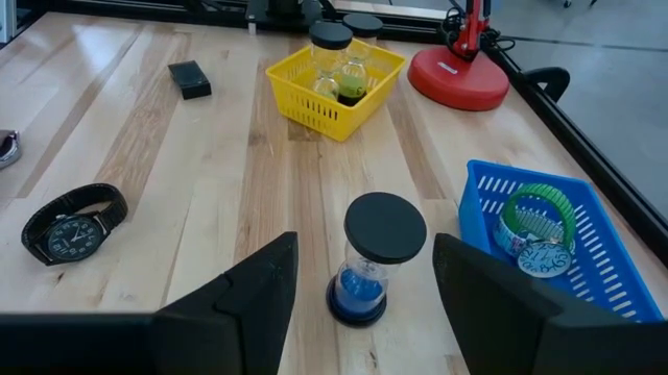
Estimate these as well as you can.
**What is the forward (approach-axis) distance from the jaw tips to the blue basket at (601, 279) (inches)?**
4.9 in from the fingertips.

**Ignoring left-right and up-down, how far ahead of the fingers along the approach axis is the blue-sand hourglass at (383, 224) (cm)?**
7.3 cm in the pointing direction.

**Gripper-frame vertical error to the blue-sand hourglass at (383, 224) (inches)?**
Shift 1.1 in down.

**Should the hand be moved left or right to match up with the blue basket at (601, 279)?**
Right!

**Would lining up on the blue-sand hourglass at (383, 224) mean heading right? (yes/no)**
Yes.

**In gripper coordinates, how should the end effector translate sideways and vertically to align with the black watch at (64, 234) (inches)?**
To center the black watch at (64, 234) on the tool axis, the gripper moves 8.0 in left and 2.3 in down.

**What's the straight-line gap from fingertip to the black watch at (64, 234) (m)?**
Looks like 0.241 m.

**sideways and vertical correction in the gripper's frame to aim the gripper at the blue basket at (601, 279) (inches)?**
Move the gripper 7.8 in right and 4.0 in down.

